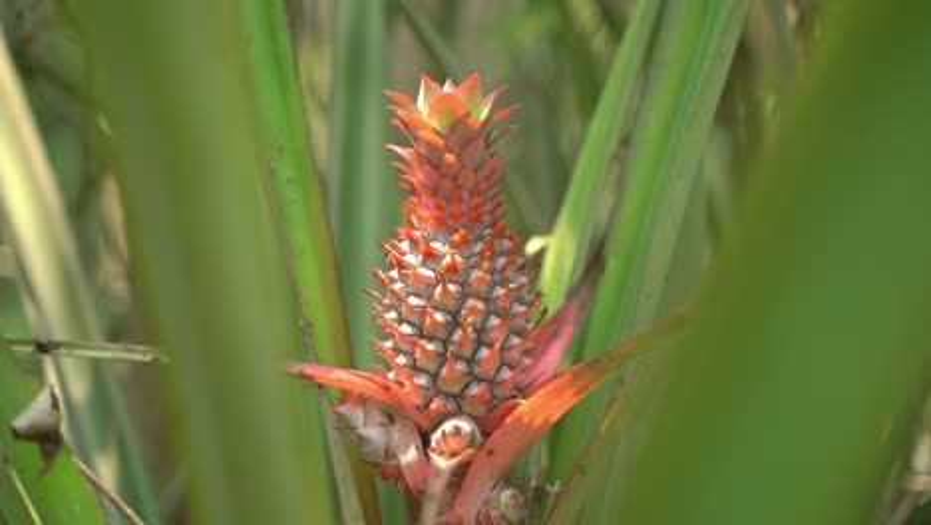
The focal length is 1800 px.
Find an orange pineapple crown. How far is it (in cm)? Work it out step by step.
Pixel: (450, 156)
Edges: (448, 80), (454, 233)
Span in the image = sqrt((454 - 448)**2 + (233 - 80)**2) = 153 px
Actual span ~ 7.5 cm
Depth = focal length * actual span / span in the image = 1800 * 7.5 / 153 = 88.2 cm
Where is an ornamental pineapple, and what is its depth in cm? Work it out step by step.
Pixel: (456, 263)
Edges: (448, 84), (464, 414)
Span in the image = sqrt((464 - 448)**2 + (414 - 84)**2) = 330 px
Actual span ~ 16.4 cm
Depth = focal length * actual span / span in the image = 1800 * 16.4 / 330 = 89.5 cm
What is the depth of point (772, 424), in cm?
52.3
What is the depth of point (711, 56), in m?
0.931
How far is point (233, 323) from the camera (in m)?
0.569
